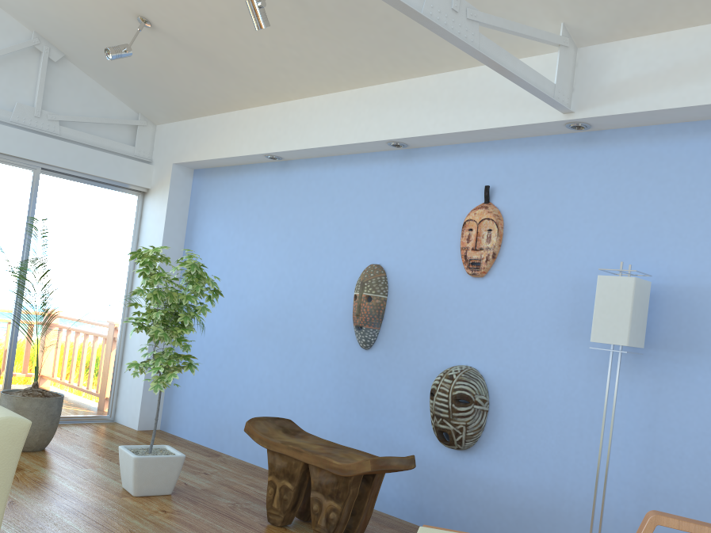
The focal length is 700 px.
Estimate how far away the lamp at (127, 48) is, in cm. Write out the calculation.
Opposite edges: (109, 60), (149, 21)
True span ≈ 36.1 cm
Apparent span = √((149 − 109)² + (60 − 21)²) = 56 px
Distance from the camera = focal length × true span ÷ apparent span = 700 × 36.1 ÷ 56 = 451.2 cm
